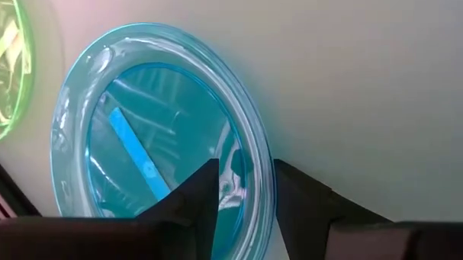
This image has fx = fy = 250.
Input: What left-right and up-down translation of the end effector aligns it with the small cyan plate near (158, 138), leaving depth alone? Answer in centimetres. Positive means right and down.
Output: [-4.5, -0.2]
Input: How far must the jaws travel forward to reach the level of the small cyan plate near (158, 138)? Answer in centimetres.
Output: 2.9
